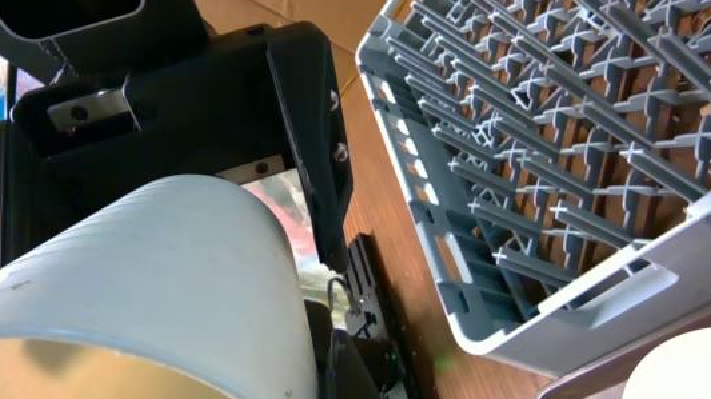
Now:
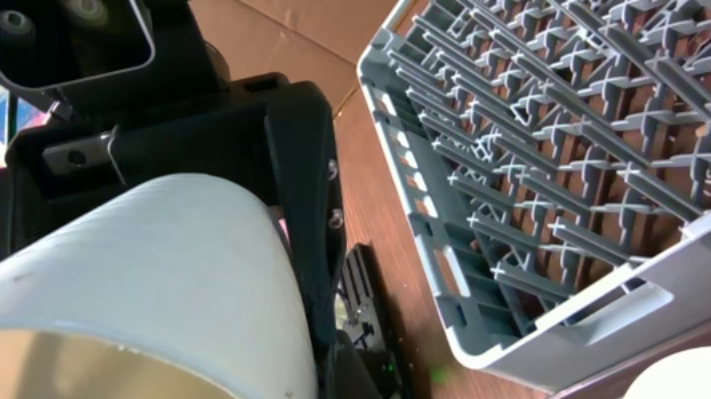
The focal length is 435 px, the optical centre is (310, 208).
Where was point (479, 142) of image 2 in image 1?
[480, 127]
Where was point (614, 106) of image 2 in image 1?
[616, 87]
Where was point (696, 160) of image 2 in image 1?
[701, 140]
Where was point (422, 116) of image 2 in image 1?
[421, 103]
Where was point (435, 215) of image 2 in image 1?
[436, 202]
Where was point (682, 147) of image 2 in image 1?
[686, 127]
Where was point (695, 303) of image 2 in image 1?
[701, 283]
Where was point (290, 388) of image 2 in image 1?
on the gripper
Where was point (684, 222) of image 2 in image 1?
[689, 202]
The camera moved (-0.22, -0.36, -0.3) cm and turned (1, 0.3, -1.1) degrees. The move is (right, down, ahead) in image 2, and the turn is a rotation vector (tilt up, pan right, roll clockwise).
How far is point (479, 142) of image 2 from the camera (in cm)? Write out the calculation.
Match in image 1: (480, 127)
Lens distortion: small
Without the rotation = (480, 127) rotated by (-1, -0.3, 1.1) degrees = (478, 138)
Disparity in y = 138 - 142 = -4 px, too small to triangulate
Depth by eye ≈ 49.2 cm
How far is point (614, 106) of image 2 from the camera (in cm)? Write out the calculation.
Match in image 1: (616, 87)
Lens distortion: small
Without the rotation = (616, 87) rotated by (-1, -0.3, 1.1) degrees = (613, 101)
Disparity in y = 101 - 106 = -5 px, too small to triangulate
Depth by eye ≈ 36.4 cm
